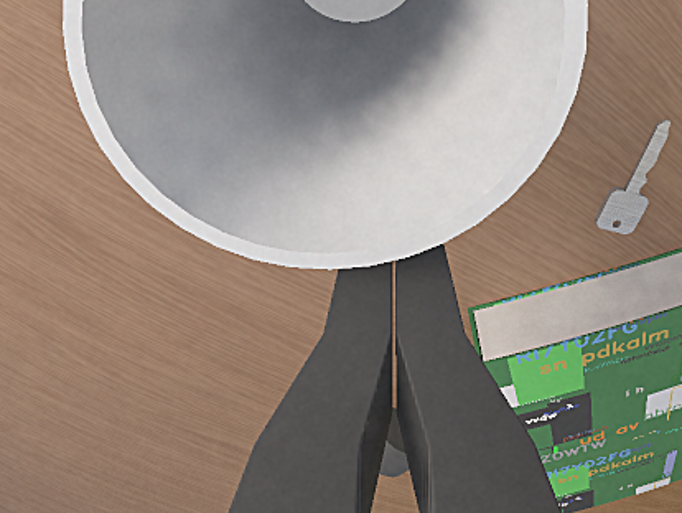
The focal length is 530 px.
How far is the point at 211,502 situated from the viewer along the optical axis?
373mm

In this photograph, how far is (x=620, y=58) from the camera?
0.517ft

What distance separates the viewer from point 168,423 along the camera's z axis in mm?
307

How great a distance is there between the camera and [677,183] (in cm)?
18.6

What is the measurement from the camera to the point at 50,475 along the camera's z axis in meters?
0.384

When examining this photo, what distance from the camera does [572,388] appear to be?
215 mm

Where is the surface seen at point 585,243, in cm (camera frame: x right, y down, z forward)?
(10.3, -0.5, 20.7)

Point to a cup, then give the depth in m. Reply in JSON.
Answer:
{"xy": [325, 18], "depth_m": 0.153}

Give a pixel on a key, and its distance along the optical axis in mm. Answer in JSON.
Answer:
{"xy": [630, 197], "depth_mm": 188}

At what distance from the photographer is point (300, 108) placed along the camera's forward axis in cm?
11.0

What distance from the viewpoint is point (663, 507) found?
38.0 centimetres

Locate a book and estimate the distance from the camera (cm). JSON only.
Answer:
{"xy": [620, 370], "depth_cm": 20.7}
